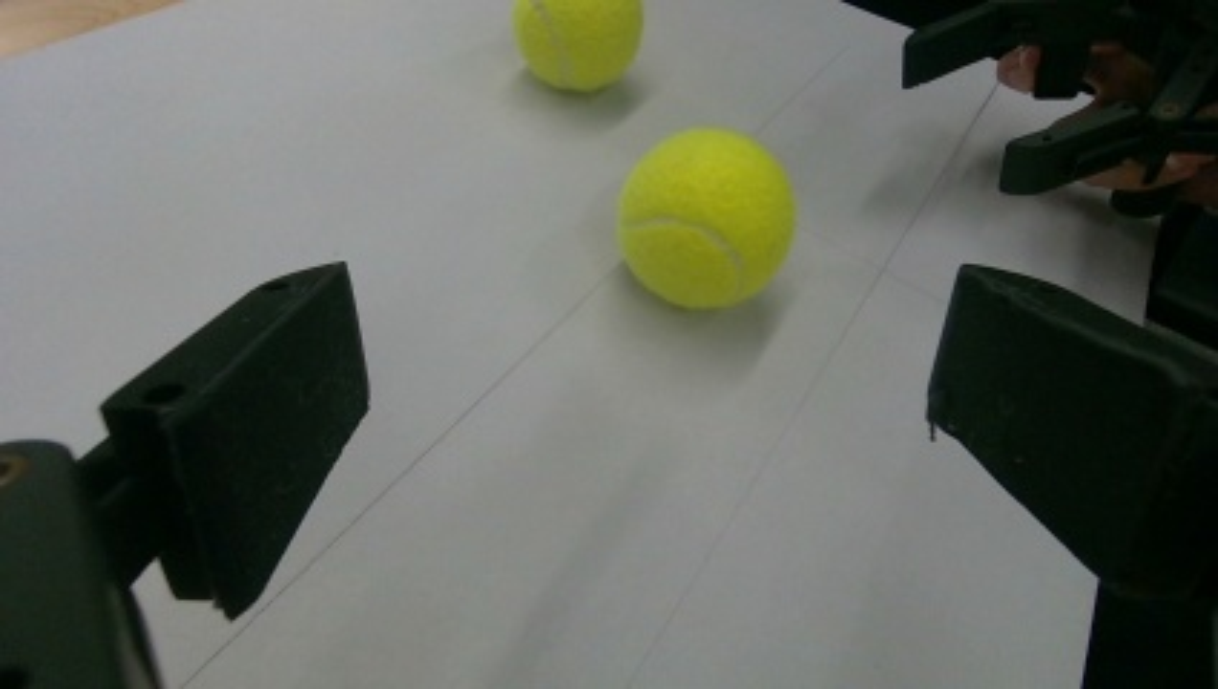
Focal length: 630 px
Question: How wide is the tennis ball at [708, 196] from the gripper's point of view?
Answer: around 6.2 cm

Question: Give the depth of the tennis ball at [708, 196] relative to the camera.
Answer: around 20.7 cm

